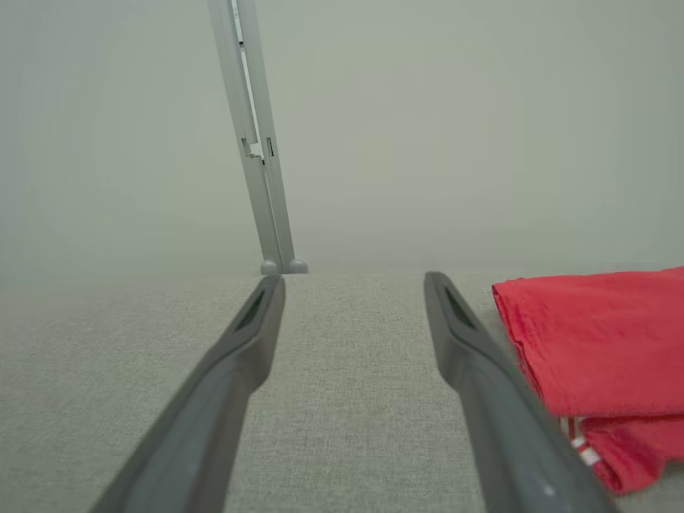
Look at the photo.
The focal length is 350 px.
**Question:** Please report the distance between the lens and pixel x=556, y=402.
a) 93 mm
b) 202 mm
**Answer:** b

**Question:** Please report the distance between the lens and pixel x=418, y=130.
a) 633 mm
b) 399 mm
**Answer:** a

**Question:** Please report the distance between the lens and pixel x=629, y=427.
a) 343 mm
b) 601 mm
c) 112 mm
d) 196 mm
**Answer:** d

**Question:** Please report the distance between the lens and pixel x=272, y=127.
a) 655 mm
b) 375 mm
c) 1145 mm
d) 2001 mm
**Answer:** a

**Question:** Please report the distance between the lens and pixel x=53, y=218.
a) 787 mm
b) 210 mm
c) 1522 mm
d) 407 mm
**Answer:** a

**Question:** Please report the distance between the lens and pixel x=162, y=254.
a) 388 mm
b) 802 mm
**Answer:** b

